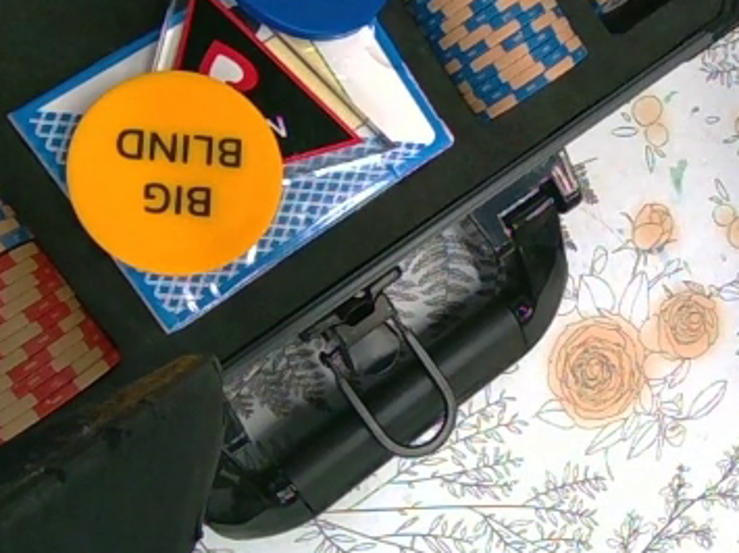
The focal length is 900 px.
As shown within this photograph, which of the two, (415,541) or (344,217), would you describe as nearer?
(344,217)

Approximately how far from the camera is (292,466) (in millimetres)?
280

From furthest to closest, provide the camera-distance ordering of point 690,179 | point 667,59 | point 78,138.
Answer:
point 690,179
point 667,59
point 78,138

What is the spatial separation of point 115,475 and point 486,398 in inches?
8.39

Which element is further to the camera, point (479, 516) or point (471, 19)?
point (479, 516)

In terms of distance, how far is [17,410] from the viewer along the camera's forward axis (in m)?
0.22

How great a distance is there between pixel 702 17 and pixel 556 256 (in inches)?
3.53

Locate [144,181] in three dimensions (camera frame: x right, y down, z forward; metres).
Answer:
(-0.051, -0.022, 0.217)

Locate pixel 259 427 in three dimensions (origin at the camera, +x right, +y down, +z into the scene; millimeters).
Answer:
(-34, 48, 294)

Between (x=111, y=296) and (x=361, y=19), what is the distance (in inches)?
3.72

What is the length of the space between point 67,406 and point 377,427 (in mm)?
93

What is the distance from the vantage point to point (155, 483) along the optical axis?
0.414 feet

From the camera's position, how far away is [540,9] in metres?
0.24

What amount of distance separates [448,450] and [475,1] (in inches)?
5.99

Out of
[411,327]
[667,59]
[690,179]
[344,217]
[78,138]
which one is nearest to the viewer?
[78,138]

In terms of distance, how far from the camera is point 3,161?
0.760ft

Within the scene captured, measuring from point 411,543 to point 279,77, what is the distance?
0.17 metres

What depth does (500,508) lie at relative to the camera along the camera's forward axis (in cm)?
31.4

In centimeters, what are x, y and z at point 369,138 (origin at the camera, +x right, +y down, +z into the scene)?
(0.1, -3.6, 23.6)

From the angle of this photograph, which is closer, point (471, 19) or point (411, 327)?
point (471, 19)

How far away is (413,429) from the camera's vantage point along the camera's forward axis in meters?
0.29

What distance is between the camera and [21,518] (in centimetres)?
9.3

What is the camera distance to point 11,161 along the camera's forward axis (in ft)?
0.76
